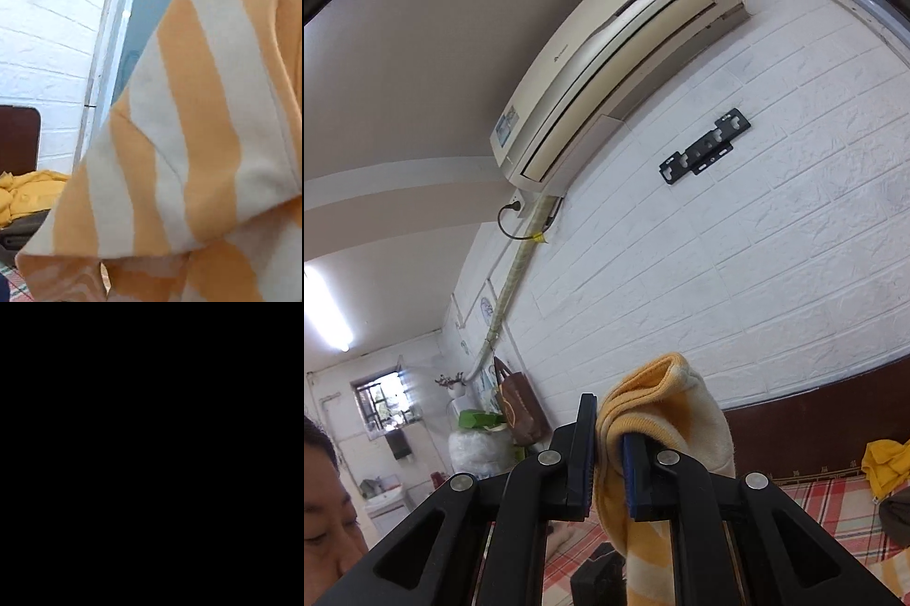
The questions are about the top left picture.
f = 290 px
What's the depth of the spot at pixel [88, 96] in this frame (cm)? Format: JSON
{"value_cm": 85.1}
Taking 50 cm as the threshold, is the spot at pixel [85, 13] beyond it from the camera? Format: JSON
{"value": true}
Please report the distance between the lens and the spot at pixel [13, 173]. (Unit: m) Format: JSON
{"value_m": 0.587}
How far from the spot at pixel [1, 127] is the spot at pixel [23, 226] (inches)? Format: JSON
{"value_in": 8.6}
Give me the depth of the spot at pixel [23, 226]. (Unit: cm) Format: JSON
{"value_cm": 44.6}
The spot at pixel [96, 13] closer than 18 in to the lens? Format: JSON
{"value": false}
